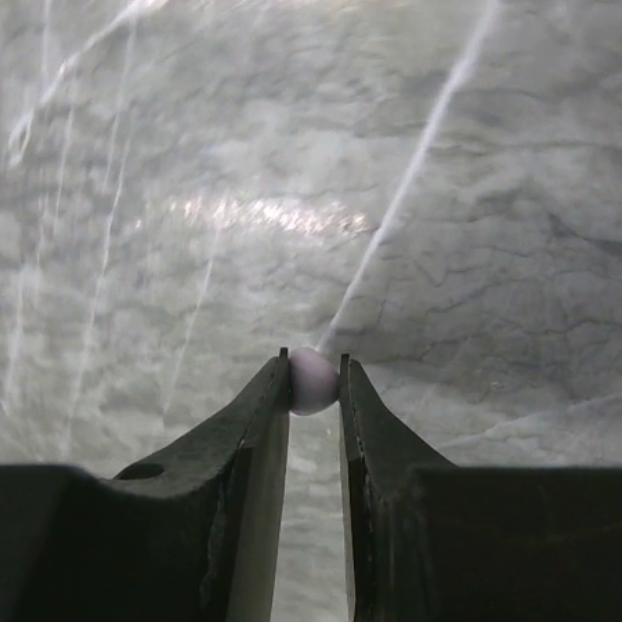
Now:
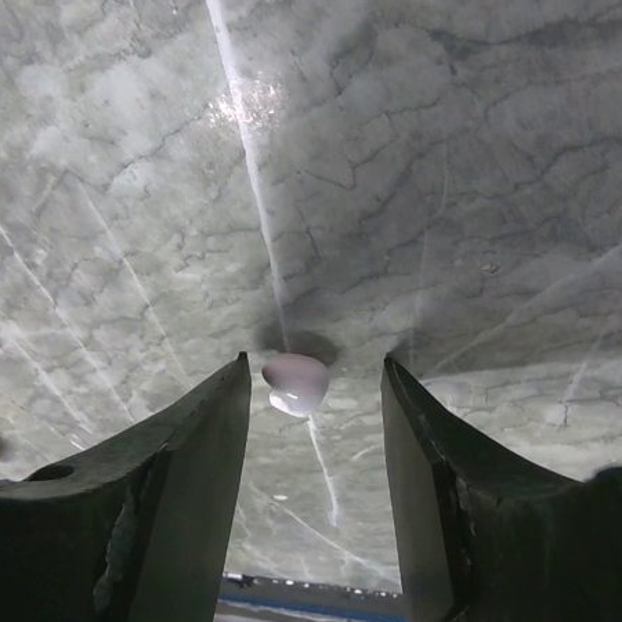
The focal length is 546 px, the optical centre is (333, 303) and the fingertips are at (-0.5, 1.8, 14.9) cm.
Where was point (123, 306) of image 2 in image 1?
[171, 300]
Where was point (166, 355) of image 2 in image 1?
[170, 360]
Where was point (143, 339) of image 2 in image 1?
[162, 336]
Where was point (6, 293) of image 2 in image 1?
[62, 242]
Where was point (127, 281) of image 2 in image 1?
[196, 280]
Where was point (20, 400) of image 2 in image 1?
out of view
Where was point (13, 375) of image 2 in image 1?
out of view
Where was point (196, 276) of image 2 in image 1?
[262, 301]
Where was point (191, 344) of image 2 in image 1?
[205, 358]
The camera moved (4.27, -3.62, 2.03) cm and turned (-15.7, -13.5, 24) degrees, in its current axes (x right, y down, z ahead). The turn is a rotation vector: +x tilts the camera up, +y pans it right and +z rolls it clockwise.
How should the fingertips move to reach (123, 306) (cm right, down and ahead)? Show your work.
In image 1: (171, 300)
Lens distortion: small
Corrected for the turn = (171, 300) rotated by (15.7, 13.5, -24) degrees = (281, 193)
Shift in x = 281 - 123 = 158 px
Pixels from centre = 281 - 333 = -52 px
Depth = (focal length * move right - pixels from centre * move ahead) / shift = (546 * 4.27 - (-52) * 2.03) / 158 = (2331.42 - (-105.56)) / 158 = 2436.98 / 158 = 15.4 cm
Right of the camera = (x - centre x) * depth / focal length = (123 - 333) * 15.4 / 546 = -5.9 cm
Down from the camera = (y - centre y) * depth / focal length = (306 - 303) * 15.4 / 546 = 0.1 cm
From the fingertips = (right, down, depth) - fingertips = (-5.9, 0.1, 15.4) - (-0.5, 1.8, 14.9) = (-5.4, -1.7, 0.5) cm
Would the fingertips close on that exact spot? no
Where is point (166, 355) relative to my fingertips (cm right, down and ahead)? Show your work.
In image 1: (170, 360)
Lens distortion: small
Corrected for the turn = (170, 360) rotated by (15.7, 13.5, -24) degrees = (306, 247)
Shift in x = 306 - 166 = 140 px
Pixels from centre = 306 - 333 = -27 px
Depth = (focal length * move right - pixels from centre * move ahead) / shift = (546 * 4.27 - (-27) * 2.03) / 140 = (2331.42 - (-54.81)) / 140 = 2386.23 / 140 = 17.0 cm
Right of the camera = (x - centre x) * depth / focal length = (166 - 333) * 17.0 / 546 = -5.2 cm
Down from the camera = (y - centre y) * depth / focal length = (355 - 303) * 17.0 / 546 = 1.6 cm
From the fingertips = (right, down, depth) - fingertips = (-5.2, 1.6, 17.0) - (-0.5, 1.8, 14.9) = (-4.7, -0.2, 2.1) cm
Would the fingertips close on that exact spot? maybe
